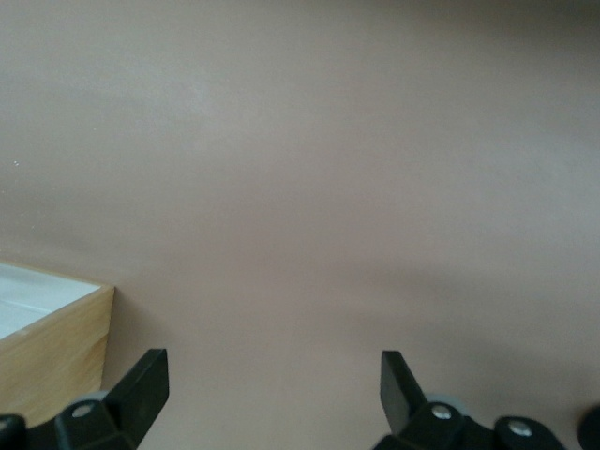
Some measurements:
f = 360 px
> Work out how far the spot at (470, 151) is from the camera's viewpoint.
Seen from the camera, the spot at (470, 151) lies at a depth of 18.6 inches.
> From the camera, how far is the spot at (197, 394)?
The distance from the camera to the spot at (197, 394) is 21.4 inches.
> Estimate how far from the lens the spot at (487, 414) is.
The camera is separated from the spot at (487, 414) by 20.7 inches.
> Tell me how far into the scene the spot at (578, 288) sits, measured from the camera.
The distance between the camera and the spot at (578, 288) comes out to 19.4 inches.
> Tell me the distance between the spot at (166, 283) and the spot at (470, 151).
Between the spot at (166, 283) and the spot at (470, 151), the distance is 17.9 inches.
